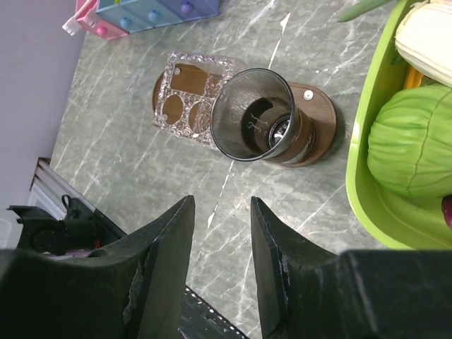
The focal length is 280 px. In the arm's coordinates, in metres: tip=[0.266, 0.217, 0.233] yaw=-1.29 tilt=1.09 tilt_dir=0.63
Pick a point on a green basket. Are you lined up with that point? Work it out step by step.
Green basket: pixel (404, 222)
Spot straight below the gripper: (328, 200)
Gap right in the picture ≈ 0.078 m
Gap up in the picture ≈ -0.021 m
Picture right, in the arm's axes = (cos(yaw), sin(yaw)) = (cos(-1.29), sin(-1.29)) = (0.277, -0.961)
Picture up, in the arm's axes = (-sin(yaw), cos(yaw)) = (0.961, 0.277)
Move = gap right × picture right + gap up × picture up = 0.078 × (0.277, -0.961) + (-0.021) × (0.961, 0.277) = (0.001, -0.081) m
Goal = tip + move = (0.266, 0.217) + (0.001, -0.081) = (0.267, 0.136) m
Length of the move = √(0.001² + (-0.081)²) = 0.081 m
Lined up (within 0.02 m)? 0.081 ≥ 0.02, so no
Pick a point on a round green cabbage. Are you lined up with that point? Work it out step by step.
Round green cabbage: pixel (410, 138)
Spot straight below the gripper: (328, 200)
Gap right in the picture ≈ 0.089 m
Gap up in the picture ≈ 0.047 m
Picture right, in the arm's axes = (cos(yaw), sin(yaw)) = (cos(-1.29), sin(-1.29)) = (0.277, -0.961)
Picture up, in the arm's axes = (-sin(yaw), cos(yaw)) = (0.961, 0.277)
Move = gap right × picture right + gap up × picture up = 0.089 × (0.277, -0.961) + 0.047 × (0.961, 0.277) = (0.070, -0.073) m
Goal = tip + move = (0.266, 0.217) + (0.070, -0.073) = (0.336, 0.144) m
Length of the move = √(0.070² + (-0.073)²) = 0.101 m
Lined up (within 0.02 m)? 0.101 ≥ 0.02, so no
